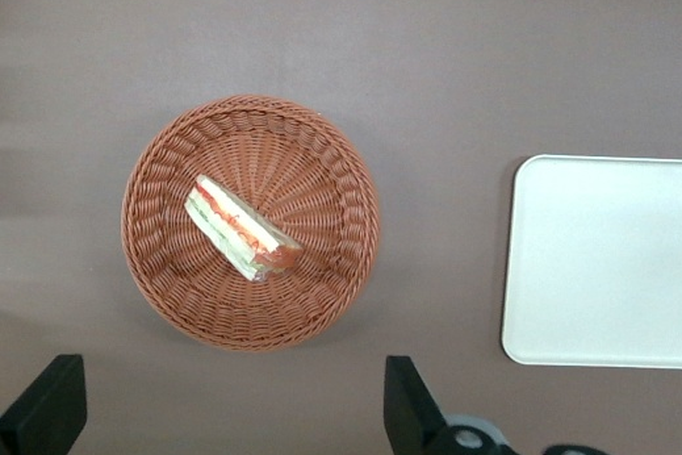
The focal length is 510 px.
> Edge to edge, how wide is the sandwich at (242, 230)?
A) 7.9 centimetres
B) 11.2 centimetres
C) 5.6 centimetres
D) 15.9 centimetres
C) 5.6 centimetres
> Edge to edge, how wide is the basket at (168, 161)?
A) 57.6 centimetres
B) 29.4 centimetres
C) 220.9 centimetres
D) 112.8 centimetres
B) 29.4 centimetres
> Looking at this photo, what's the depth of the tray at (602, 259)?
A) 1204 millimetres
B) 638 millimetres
B) 638 millimetres
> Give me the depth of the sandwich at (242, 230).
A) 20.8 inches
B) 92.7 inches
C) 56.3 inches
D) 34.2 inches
A) 20.8 inches
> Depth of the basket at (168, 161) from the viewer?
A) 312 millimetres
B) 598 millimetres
B) 598 millimetres
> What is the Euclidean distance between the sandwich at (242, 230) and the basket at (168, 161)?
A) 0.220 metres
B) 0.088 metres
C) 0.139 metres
C) 0.139 metres
